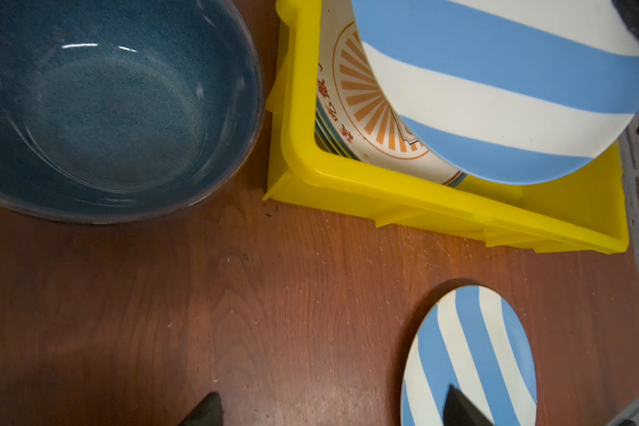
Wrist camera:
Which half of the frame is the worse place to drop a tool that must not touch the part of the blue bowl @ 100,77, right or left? left
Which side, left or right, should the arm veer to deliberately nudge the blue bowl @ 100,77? left
